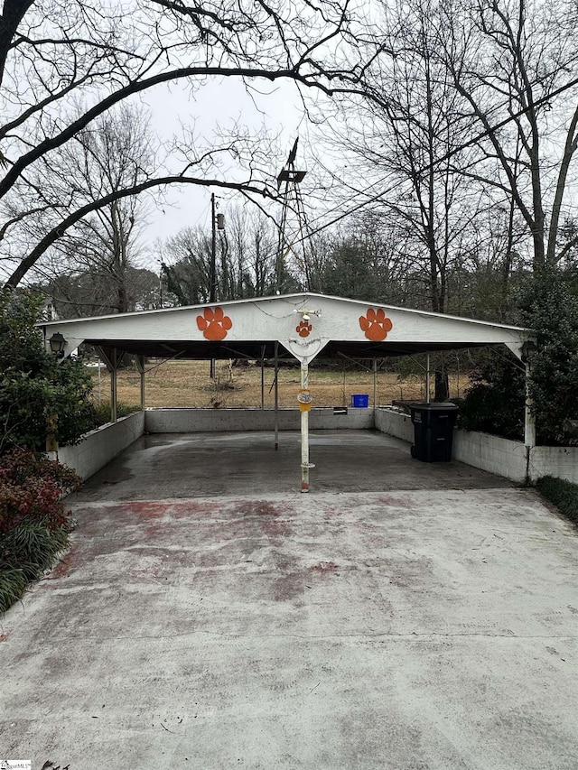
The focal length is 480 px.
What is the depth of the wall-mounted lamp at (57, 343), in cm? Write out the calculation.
Edges: (57, 332), (57, 358)
Real span ~ 36.7 cm
Span in the image = 358 - 332 = 26 px
Distance from the camera = focal length * real span / span in the image = 480 * 36.7 / 26 = 677.5 cm
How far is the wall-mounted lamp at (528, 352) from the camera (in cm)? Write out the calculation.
Edges: (531, 339), (523, 362)
Real span ~ 38.2 cm
Span in the image = sqrt((531 - 523)**2 + (362 - 339)**2) = 24 px
Distance from the camera = focal length * real span / span in the image = 480 * 38.2 / 24 = 764.0 cm
